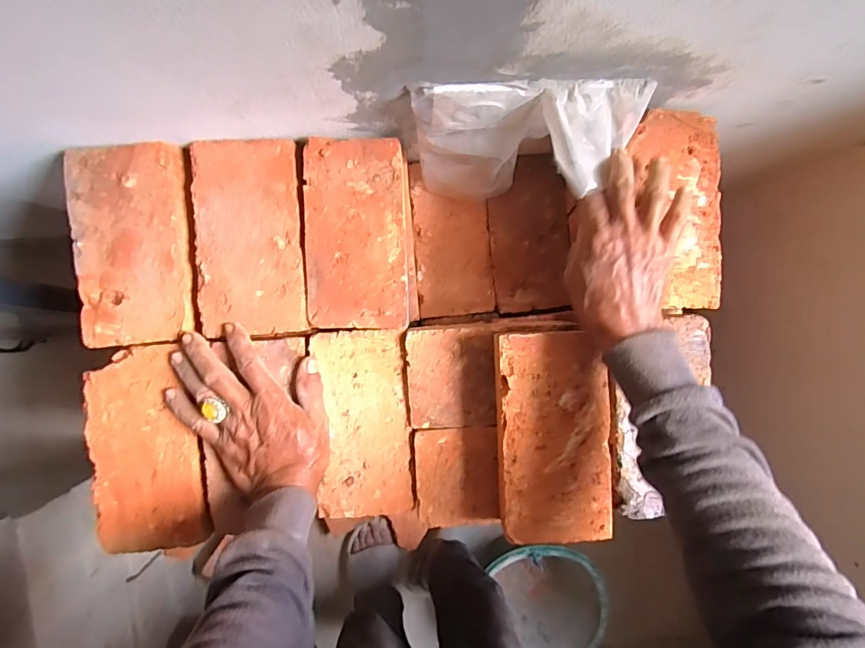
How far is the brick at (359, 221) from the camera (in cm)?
48.6
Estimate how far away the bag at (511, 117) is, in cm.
46.2
